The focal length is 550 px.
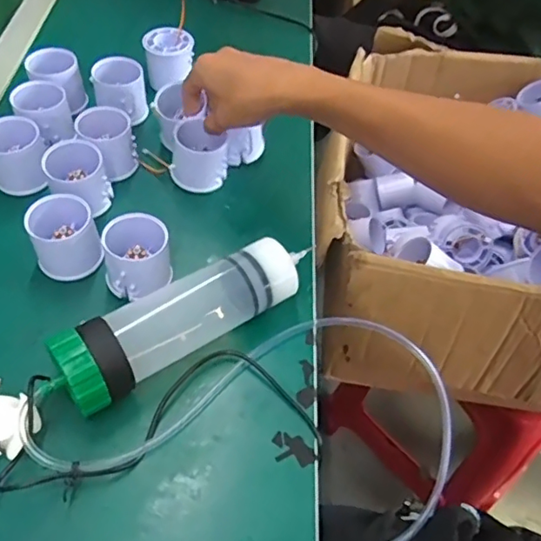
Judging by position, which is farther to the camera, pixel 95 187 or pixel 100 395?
pixel 95 187

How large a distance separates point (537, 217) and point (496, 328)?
17.2 centimetres

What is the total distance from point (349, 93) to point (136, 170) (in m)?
0.241

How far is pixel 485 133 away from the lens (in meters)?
0.402

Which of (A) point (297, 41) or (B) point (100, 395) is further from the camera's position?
(A) point (297, 41)

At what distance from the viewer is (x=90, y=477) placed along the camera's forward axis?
0.370 m

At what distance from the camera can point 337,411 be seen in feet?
3.593

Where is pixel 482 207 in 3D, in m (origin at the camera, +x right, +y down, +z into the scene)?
(0.161, -0.048, 0.422)

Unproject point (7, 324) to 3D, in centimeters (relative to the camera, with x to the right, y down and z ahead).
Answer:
(-21.4, 4.4, 45.1)

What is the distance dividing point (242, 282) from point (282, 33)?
487 millimetres

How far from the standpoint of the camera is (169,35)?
0.624m

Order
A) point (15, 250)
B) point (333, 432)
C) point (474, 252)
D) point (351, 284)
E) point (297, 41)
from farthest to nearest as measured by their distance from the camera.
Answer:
point (333, 432), point (297, 41), point (474, 252), point (351, 284), point (15, 250)

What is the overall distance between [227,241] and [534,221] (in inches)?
10.23

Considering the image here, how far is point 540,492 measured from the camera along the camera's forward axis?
3.590 ft

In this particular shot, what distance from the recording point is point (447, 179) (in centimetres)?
42.4

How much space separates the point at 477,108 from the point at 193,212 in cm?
26.8

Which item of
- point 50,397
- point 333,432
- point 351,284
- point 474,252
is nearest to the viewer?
point 50,397

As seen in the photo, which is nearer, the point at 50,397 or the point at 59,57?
the point at 50,397

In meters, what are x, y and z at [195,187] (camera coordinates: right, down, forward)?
(-0.074, -0.082, 0.547)

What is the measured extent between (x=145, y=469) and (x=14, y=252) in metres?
0.236

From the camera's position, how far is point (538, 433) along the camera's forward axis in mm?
785

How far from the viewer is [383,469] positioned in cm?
107.9

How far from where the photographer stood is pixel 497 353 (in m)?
0.566
